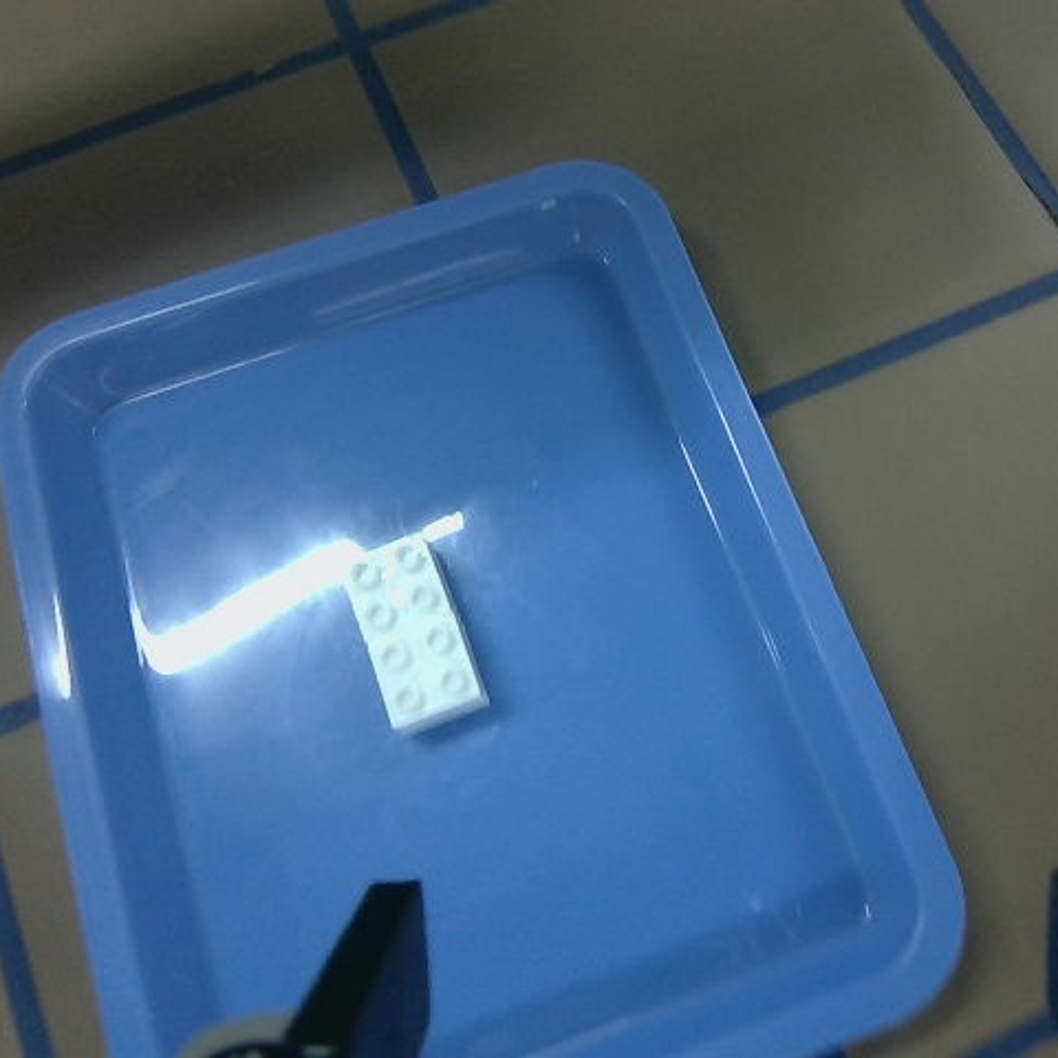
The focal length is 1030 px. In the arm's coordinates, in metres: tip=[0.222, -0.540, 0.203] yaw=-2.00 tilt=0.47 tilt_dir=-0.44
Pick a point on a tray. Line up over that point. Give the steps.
Tray: at (677, 849)
Going straight down, the gripper lands at: (693, 904)
Error right in the image ≈ -0.005 m
Error up in the image ≈ 0.018 m
Image right, in the arm's axes = (cos(yaw), sin(yaw)) = (cos(-2.00), sin(-2.00)) = (-0.416, -0.909)
Image up, in the arm's axes = (-sin(yaw), cos(yaw)) = (0.909, -0.416)
Move = error right × image right + error up × image up = -0.005 × (-0.416, -0.909) + 0.018 × (0.909, -0.416) = (0.018, -0.003) m
New position = tip + move = (0.222, -0.540) + (0.018, -0.003) = (0.240, -0.543) m
Distance to move = √(0.018² + (-0.003)²) = 0.018 m
Lined up before moving (within 0.02 m)? 0.018 < 0.02, so yes
